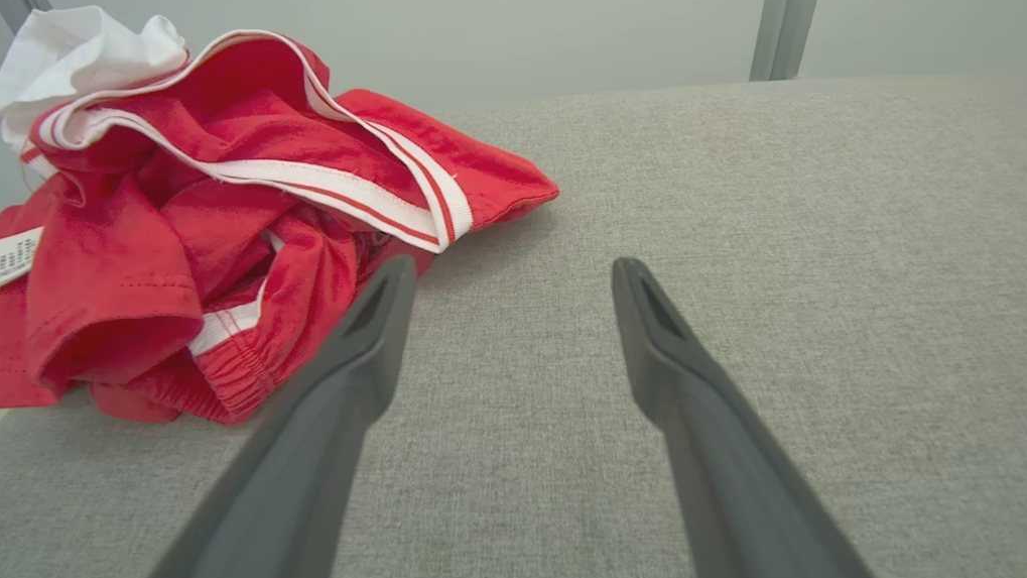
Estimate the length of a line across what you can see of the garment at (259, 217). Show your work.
Physical size ≈ 16.0 cm
Endpoints: (243, 419), (274, 33)
Size in the image = √((274 - 243)² + (419 - 33)²) = 387 px
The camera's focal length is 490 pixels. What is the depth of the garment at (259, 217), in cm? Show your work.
Depth = focal length · physical size / size in the image = 490 · 16.0 / 387 = 20.3 cm
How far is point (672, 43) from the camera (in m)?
0.674
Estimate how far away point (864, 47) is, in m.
0.672
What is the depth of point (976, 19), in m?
0.636
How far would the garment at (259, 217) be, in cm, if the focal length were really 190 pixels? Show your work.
Depth = focal length · physical size / size in the image = 190 · 16.0 / 387 = 7.9 cm
